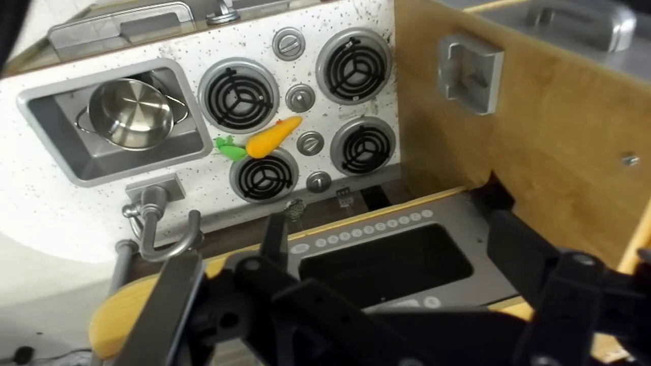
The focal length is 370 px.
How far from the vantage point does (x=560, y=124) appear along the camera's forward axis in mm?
307

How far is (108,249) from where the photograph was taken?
0.750 m

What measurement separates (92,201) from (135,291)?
24.5cm

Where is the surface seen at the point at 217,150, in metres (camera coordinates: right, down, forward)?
(-0.195, -0.061, 0.676)

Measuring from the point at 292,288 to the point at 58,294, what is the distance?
912 millimetres

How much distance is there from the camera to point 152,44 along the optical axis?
55.7cm

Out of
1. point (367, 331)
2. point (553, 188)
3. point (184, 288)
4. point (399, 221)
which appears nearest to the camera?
point (367, 331)

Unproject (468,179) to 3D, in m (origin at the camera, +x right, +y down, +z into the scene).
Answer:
(0.184, -0.005, 0.478)

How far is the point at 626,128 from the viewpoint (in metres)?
0.252

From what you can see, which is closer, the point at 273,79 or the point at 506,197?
the point at 506,197

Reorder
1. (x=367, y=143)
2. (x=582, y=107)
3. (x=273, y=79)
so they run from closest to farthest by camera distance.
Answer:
(x=582, y=107) → (x=273, y=79) → (x=367, y=143)

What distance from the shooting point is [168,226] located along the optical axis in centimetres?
74.7

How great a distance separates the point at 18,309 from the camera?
31.13 inches

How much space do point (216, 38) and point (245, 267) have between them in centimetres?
54.2

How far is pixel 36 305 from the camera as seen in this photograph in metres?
0.796

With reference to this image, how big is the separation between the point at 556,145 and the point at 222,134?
51.4 centimetres

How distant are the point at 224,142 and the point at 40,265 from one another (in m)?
0.453

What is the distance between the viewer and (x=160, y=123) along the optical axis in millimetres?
639

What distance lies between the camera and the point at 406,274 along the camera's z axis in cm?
40.8

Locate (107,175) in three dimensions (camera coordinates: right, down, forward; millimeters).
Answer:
(-379, -14, 650)

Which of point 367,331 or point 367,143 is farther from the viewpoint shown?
point 367,143

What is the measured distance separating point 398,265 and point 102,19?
24.13 inches

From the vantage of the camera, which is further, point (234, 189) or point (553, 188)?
point (234, 189)
